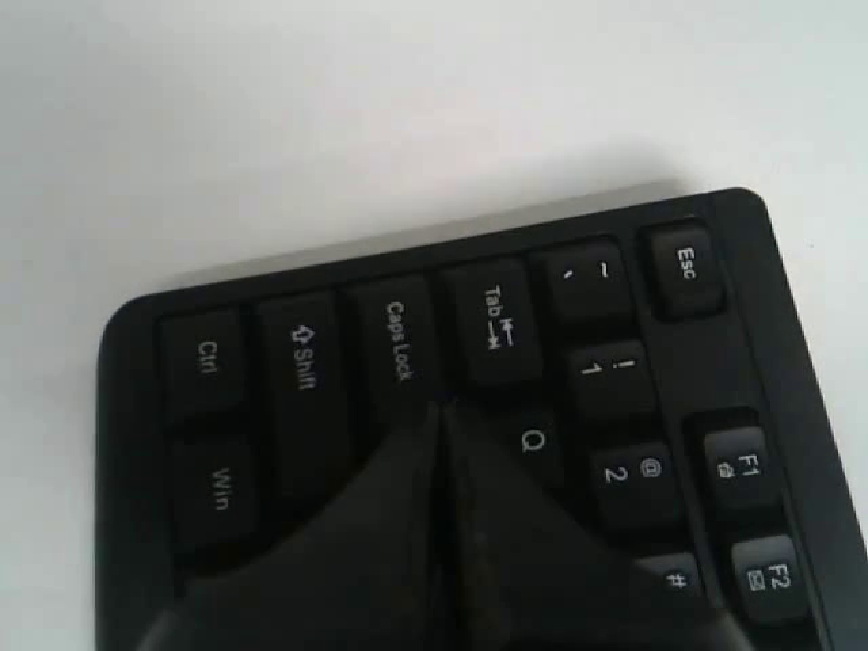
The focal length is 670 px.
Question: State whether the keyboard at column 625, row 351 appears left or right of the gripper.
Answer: Right

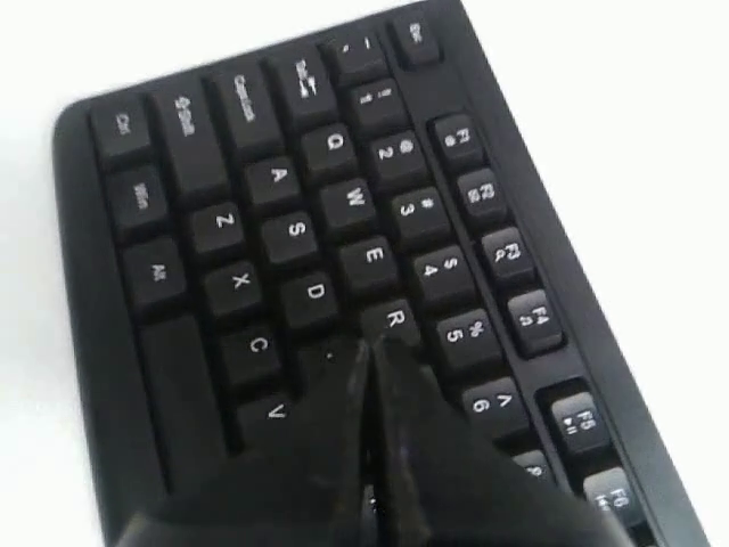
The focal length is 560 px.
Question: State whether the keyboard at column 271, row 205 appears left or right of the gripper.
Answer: Left

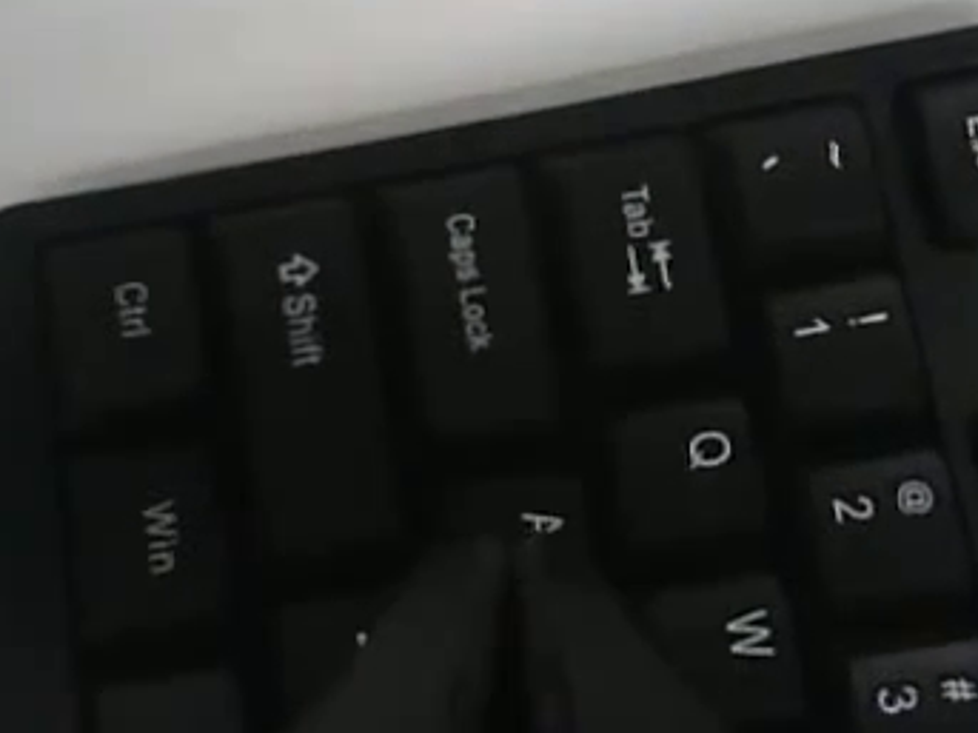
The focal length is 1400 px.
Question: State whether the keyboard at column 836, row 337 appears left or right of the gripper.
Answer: Right

